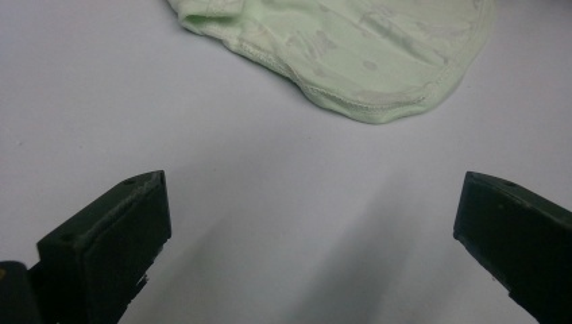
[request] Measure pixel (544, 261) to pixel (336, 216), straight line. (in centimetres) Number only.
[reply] 7.1
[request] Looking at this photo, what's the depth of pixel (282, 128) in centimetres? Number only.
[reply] 14.4
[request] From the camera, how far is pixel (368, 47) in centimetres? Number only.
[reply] 17.8
